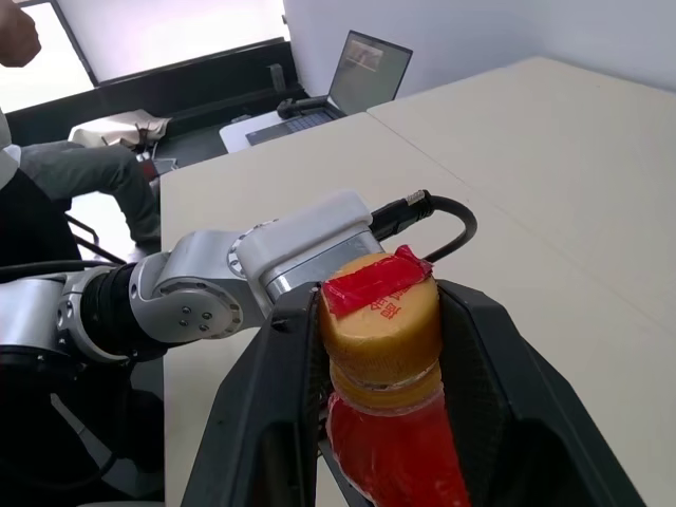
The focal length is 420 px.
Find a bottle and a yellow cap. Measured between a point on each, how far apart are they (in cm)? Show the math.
Bottle: at (388, 428), depth: about 10.6 cm
Yellow cap: at (383, 343), depth: about 8.4 cm
Gap across the image: about 2.7 cm
Depth gap = 10.6 - 8.4 = 2.2 cm
Total distance = sqrt(gap across the image^2 + depth gap^2) = sqrt(2.7^2 + 2.2^2) = 3.5 cm
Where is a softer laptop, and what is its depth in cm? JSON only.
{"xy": [372, 63], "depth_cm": 100.9}
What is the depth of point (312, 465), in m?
0.065
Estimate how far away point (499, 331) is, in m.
0.071
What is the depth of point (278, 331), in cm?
7.3
